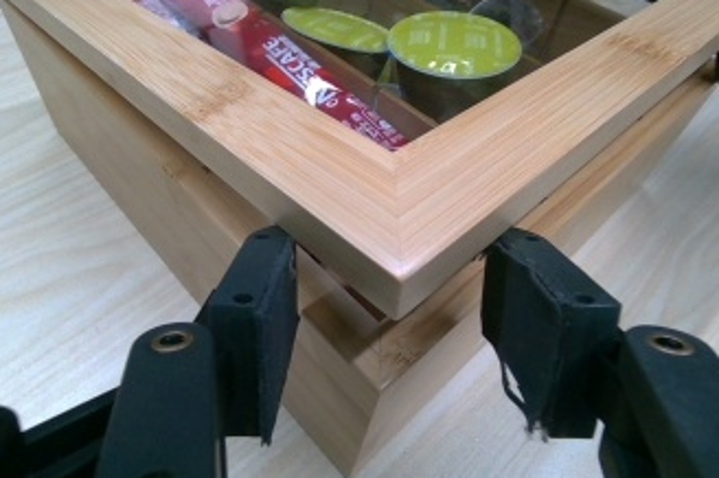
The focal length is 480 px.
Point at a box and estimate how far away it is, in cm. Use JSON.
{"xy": [215, 156], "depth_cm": 10.0}
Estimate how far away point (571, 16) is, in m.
0.239
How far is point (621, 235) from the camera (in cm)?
24.0
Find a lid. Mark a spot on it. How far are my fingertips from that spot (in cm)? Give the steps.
Where the fingertips would meet: pixel (393, 270), depth ≈ 11.4 cm
Lid: pixel (448, 44), depth ≈ 18.4 cm
Ahead = object depth - fingertip depth = 18.4 - 11.4 = 7.0 cm
Right of the fingertips ≈ 2.7 cm
Down from the fingertips ≈ -8.3 cm
Total distance = √(ahead² + right² + down²) = √(7.0² + 2.7² + (-8.3)²) = 11.2 cm
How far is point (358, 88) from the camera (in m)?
0.175
